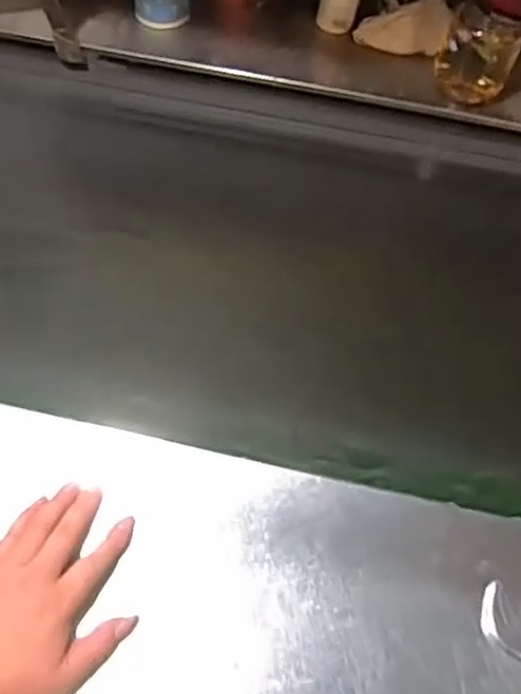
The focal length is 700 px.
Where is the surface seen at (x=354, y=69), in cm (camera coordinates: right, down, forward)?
(12.0, -35.4, 86.8)

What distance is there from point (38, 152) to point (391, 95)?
438 mm

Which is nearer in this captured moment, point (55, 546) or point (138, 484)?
point (55, 546)

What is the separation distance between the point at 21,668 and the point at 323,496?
0.246 m

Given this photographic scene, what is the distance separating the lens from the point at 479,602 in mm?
560

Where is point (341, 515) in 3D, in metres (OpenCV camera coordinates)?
(0.063, 0.131, 0.573)

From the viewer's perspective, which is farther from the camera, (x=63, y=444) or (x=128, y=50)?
(x=128, y=50)

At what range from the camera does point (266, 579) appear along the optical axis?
0.556m

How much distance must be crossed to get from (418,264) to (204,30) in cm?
41.1

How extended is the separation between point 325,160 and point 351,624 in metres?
0.528

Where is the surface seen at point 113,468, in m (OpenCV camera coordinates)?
(-0.122, 0.100, 0.591)

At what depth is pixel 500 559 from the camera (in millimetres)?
568

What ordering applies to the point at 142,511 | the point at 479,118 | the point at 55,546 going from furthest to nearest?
the point at 479,118 > the point at 142,511 > the point at 55,546

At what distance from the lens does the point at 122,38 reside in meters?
0.850

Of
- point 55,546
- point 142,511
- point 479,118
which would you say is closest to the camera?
point 55,546

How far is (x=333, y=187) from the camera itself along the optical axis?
837 mm

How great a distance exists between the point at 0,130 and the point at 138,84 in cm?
17.8

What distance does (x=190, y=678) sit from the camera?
1.721 ft

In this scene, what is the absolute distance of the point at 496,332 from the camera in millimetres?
713

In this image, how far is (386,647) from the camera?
543mm

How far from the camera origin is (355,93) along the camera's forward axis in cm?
82.4

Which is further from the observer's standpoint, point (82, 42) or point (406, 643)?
point (82, 42)

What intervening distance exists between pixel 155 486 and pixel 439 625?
0.792 feet
